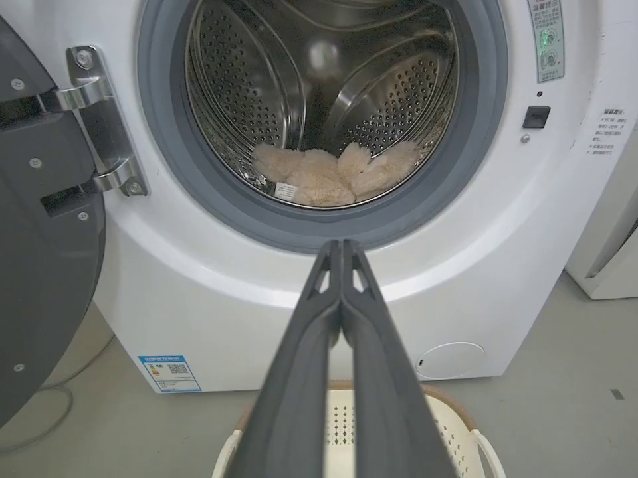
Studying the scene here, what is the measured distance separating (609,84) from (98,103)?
468 millimetres

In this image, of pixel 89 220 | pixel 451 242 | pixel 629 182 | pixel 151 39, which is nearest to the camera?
pixel 151 39

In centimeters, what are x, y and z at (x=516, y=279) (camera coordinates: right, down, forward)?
(26.3, 5.5, 41.2)

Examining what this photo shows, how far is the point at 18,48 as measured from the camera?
9.40 inches

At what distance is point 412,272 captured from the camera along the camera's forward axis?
0.430 meters

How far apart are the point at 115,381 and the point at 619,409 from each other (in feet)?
3.083

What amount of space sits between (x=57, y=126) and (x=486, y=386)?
0.708m

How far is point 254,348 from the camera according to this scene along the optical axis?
504 millimetres

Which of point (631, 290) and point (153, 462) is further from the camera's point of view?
point (631, 290)

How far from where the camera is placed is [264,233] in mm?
398

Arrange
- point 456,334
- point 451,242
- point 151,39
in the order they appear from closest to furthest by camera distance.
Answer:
point 151,39 → point 451,242 → point 456,334

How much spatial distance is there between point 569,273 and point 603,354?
0.221 metres

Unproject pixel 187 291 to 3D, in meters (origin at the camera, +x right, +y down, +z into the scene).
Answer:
(-0.167, 0.067, 0.429)

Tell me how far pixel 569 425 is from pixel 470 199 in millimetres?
473

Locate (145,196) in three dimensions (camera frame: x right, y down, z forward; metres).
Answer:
(-0.189, -0.047, 0.369)

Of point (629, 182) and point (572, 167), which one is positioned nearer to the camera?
point (572, 167)

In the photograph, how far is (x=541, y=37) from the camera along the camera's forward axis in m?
0.261

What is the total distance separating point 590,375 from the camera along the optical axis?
0.579 meters

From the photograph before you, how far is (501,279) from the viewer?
0.413 metres

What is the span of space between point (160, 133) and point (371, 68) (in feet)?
1.502

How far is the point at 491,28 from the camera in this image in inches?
10.14

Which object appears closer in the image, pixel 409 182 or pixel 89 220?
pixel 89 220

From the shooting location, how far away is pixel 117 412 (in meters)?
0.601
